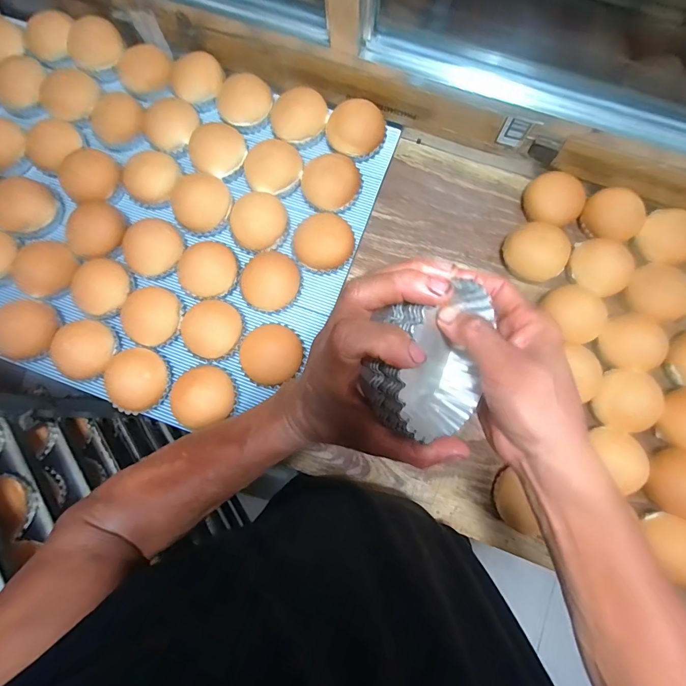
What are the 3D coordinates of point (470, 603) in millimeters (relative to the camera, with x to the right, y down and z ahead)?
(93, 189, 277)

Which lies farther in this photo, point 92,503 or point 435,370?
point 92,503

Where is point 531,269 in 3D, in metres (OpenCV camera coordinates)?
(0.303, -0.118, 0.613)

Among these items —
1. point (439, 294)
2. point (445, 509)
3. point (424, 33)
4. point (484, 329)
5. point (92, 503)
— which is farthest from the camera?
point (424, 33)

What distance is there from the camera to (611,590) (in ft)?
0.755

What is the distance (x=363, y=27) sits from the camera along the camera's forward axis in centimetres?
54.5

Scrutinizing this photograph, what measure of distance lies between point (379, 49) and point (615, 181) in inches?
16.71

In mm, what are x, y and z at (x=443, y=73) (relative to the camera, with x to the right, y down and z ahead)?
(155, -416, 588)

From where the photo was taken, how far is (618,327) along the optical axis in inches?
22.77

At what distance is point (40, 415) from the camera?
60.1cm

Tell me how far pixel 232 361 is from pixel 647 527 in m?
0.650

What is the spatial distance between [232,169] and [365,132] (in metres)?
0.227

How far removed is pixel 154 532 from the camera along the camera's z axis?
0.972 feet

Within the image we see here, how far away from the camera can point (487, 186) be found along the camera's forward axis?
2.197 ft

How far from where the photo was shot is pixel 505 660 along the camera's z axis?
0.735ft

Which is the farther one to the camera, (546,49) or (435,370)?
(546,49)

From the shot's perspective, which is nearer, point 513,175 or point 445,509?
point 445,509

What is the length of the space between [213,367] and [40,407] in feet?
0.932

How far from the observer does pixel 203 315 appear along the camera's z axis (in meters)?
0.572

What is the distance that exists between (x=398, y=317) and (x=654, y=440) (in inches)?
23.62

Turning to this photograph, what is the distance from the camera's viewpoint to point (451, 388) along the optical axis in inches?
10.77

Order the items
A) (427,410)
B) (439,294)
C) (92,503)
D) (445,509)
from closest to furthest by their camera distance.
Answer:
(439,294)
(427,410)
(92,503)
(445,509)

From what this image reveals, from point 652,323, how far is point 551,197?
24.9cm
